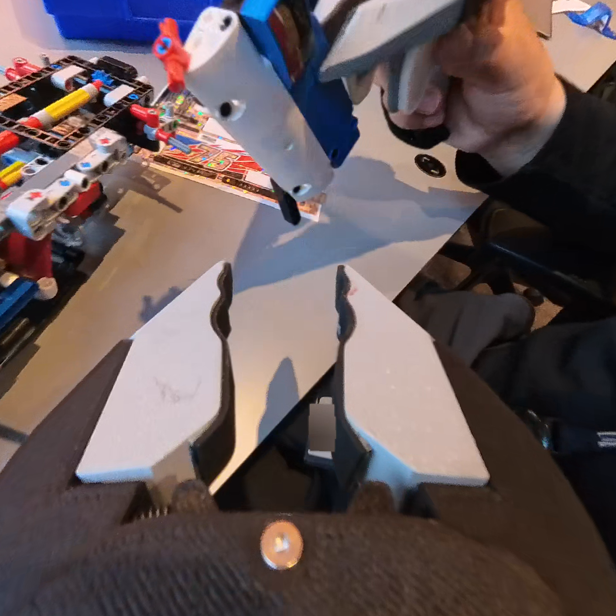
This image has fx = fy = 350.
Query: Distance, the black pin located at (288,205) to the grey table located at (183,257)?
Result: About 0.077 metres.
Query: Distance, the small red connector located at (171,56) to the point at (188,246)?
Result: About 0.140 metres.
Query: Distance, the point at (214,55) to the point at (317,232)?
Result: About 0.173 metres.
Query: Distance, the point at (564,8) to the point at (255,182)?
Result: About 0.561 metres.
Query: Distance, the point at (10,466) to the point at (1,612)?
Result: About 0.024 metres.
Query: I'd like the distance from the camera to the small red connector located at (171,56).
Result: 0.098 metres, roughly.
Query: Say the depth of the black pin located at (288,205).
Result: I'd estimate 0.202 metres.
